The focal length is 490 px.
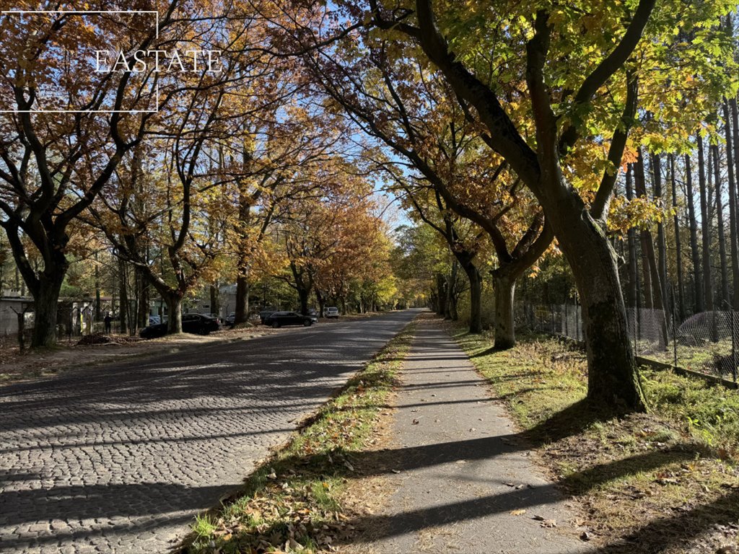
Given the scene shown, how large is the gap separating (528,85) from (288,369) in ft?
29.8

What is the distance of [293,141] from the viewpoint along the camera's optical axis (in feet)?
68.4

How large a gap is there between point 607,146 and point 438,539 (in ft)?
37.2

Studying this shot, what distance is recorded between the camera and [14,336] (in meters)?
29.1

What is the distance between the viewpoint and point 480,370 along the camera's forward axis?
12.6 meters

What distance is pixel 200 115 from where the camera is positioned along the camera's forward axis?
2045 centimetres

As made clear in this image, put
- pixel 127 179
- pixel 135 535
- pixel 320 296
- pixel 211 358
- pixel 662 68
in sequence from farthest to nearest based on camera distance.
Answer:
1. pixel 320 296
2. pixel 127 179
3. pixel 211 358
4. pixel 662 68
5. pixel 135 535

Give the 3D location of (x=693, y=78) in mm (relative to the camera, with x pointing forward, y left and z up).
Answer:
(8609, -5657, 3467)

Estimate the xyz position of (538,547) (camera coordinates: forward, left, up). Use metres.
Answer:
(3.61, -1.24, -1.98)

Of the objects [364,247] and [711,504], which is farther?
[364,247]

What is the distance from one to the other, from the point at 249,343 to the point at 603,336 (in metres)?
18.6

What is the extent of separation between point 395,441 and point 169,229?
89.6 ft

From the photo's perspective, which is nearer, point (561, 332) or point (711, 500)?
point (711, 500)

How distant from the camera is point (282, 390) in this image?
1020cm

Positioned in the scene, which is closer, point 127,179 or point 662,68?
point 662,68

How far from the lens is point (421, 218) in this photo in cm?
2520

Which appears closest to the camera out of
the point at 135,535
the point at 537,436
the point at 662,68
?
the point at 135,535

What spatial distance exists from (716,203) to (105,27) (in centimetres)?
2864

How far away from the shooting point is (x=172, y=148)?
2300 cm

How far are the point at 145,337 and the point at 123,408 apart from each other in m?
22.2

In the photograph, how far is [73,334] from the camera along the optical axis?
32.2 metres

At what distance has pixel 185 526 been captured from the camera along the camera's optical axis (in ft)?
13.4

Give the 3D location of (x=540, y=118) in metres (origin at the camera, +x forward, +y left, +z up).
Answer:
(7.21, -2.49, 2.31)
